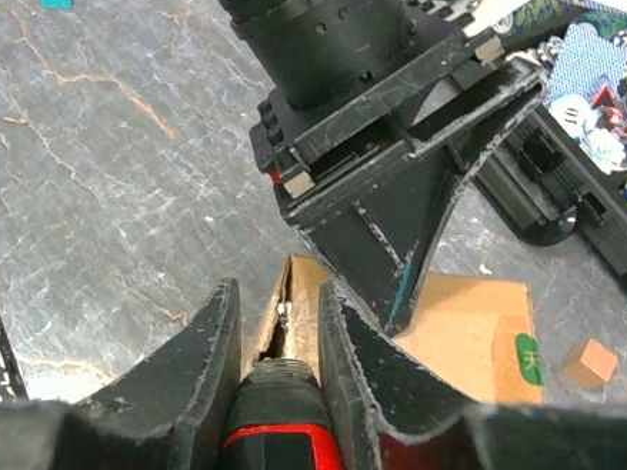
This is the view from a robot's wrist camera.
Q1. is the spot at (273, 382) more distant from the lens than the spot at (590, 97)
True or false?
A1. False.

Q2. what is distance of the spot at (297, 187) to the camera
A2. About 214 millimeters.

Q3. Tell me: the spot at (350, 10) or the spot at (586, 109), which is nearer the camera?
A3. The spot at (350, 10).

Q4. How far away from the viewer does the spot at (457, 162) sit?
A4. About 221 millimeters.

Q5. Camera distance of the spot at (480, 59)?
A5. About 211 millimeters.

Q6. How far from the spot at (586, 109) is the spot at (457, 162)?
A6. About 377 millimeters.

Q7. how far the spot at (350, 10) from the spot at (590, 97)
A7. About 418 millimeters.

